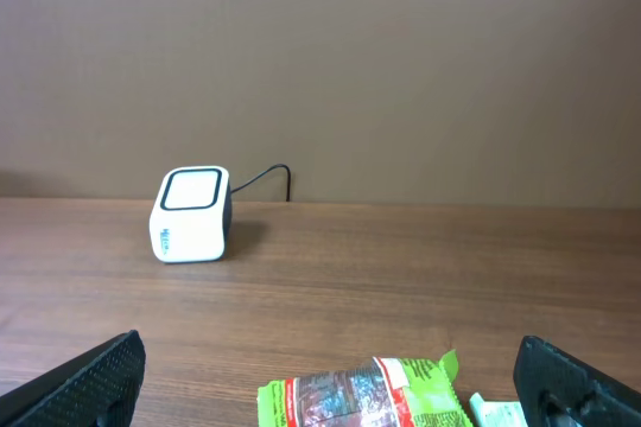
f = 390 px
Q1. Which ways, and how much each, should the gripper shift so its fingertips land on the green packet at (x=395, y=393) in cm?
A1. 4.1 cm to the right, 13.1 cm down and 10.0 cm forward

